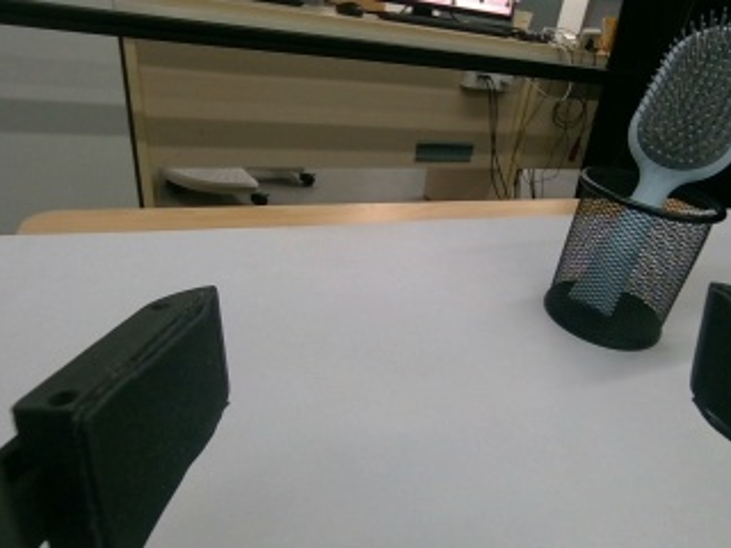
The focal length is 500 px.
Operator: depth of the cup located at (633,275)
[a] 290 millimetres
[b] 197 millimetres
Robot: a
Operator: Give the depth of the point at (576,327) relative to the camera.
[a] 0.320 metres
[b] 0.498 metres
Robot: a
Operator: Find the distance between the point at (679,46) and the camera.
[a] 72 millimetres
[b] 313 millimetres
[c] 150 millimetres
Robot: b
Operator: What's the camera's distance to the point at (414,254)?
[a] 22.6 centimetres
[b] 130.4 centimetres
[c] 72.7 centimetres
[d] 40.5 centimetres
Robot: d
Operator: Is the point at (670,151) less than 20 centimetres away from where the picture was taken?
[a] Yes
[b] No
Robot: b
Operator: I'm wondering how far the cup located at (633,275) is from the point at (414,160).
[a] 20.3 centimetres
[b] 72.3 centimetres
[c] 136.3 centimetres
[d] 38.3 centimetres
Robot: c
